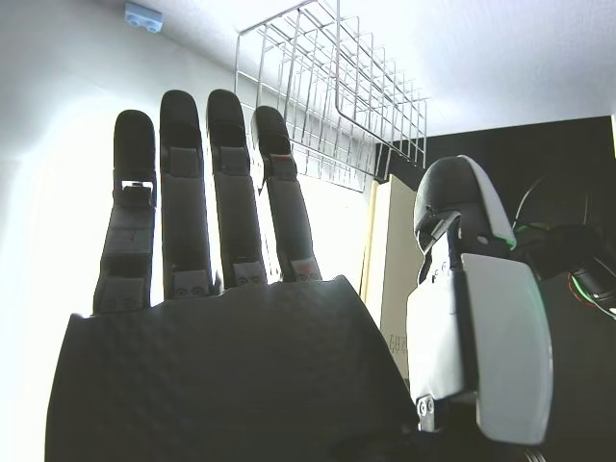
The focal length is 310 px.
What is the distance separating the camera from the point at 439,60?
327 millimetres

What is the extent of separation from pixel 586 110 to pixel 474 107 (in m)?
0.149

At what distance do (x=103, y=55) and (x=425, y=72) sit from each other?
0.337 m

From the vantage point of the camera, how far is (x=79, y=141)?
10.21 inches

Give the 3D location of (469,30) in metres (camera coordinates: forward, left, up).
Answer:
(0.277, -0.150, 0.205)

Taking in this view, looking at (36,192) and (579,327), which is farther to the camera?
(579,327)

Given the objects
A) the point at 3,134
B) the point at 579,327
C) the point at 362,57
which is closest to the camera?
the point at 3,134

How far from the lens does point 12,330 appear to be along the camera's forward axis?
0.236 m

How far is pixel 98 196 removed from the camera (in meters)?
0.276

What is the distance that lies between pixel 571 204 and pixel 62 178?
2.276ft

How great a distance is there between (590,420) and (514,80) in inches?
23.89

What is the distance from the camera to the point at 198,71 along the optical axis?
1.119 ft

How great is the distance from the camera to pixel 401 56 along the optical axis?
327 mm

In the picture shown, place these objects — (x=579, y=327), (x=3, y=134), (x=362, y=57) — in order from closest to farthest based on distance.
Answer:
(x=3, y=134) → (x=362, y=57) → (x=579, y=327)

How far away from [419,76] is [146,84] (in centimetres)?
30.5

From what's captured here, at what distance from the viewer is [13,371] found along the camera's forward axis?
238 mm

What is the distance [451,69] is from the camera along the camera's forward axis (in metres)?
0.344

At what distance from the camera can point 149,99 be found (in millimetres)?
302

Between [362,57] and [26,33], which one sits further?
[362,57]

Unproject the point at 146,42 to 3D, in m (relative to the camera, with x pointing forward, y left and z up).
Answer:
(0.292, 0.162, 0.203)

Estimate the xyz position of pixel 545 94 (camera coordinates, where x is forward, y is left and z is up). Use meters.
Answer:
(0.373, -0.300, 0.195)

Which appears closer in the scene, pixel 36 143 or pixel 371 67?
pixel 36 143

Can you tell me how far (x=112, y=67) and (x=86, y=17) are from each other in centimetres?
4.2
